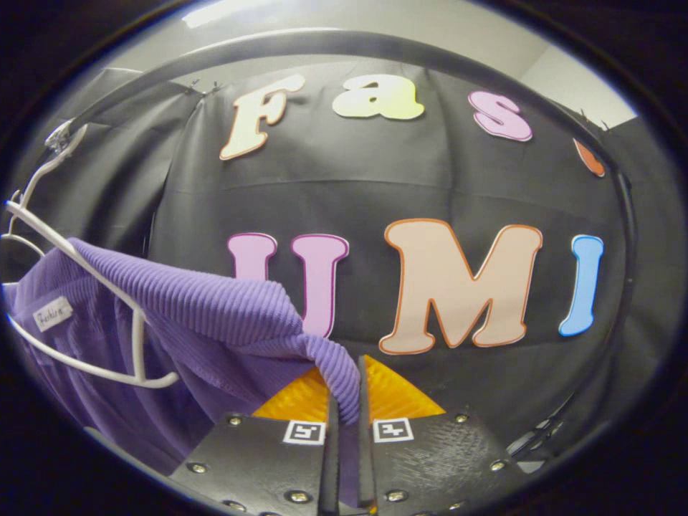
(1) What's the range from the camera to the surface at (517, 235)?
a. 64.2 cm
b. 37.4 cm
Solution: b
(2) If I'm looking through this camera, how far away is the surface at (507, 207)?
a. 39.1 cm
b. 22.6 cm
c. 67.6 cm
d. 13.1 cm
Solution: a
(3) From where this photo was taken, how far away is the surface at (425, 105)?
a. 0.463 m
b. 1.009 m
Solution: a
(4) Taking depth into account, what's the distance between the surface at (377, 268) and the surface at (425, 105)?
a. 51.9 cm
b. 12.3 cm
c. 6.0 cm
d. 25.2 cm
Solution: a
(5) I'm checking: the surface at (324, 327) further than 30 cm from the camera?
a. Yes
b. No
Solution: a
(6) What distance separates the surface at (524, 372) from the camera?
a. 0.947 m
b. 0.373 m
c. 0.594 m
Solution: b
